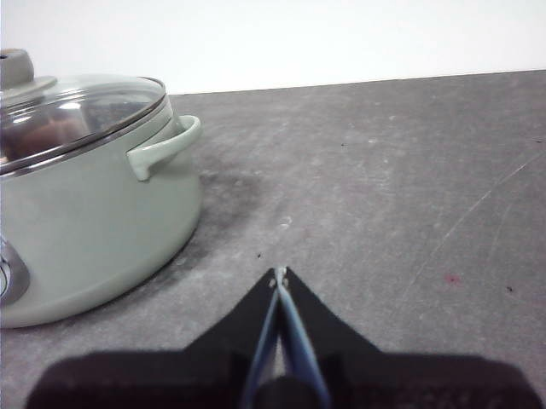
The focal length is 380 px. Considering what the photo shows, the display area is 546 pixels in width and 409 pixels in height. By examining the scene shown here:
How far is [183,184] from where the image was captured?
1.081ft

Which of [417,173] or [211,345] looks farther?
[417,173]

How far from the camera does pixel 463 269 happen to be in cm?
29.4

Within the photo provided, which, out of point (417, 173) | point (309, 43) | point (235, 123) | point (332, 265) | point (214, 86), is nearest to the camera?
point (332, 265)

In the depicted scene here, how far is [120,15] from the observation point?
0.832m

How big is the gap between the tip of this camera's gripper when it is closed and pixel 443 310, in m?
0.180

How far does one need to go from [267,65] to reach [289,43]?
65 mm

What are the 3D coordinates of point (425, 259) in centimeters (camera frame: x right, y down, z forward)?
(11.7, 4.5, 31.0)

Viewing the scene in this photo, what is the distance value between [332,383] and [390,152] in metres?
0.446

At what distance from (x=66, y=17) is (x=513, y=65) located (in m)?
0.923

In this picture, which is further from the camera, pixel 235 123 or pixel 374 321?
pixel 235 123

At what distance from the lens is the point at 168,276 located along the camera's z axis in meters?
0.343

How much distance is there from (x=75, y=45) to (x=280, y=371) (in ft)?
3.123

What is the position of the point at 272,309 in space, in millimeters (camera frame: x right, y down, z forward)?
(-2, 29, 105)

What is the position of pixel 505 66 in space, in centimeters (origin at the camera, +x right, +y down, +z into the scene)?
(38.6, -23.5, 66.1)

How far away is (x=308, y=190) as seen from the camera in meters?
0.433

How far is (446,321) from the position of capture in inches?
10.14

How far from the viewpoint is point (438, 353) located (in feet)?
0.784

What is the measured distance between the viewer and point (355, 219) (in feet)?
1.219

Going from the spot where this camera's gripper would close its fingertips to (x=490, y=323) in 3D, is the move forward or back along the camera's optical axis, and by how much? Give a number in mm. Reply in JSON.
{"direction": "forward", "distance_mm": 118}

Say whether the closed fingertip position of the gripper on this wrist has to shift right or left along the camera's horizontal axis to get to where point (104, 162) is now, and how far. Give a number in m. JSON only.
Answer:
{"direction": "left", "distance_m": 0.121}

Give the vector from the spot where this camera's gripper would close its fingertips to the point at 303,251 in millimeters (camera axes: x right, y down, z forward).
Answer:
(21, 18, 208)

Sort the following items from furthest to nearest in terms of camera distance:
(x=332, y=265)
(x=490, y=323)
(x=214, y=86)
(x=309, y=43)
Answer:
(x=214, y=86)
(x=309, y=43)
(x=332, y=265)
(x=490, y=323)

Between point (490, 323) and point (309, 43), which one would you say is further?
point (309, 43)

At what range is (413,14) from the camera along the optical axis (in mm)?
660

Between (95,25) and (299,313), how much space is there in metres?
0.971

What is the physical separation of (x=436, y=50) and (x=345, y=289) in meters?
0.558
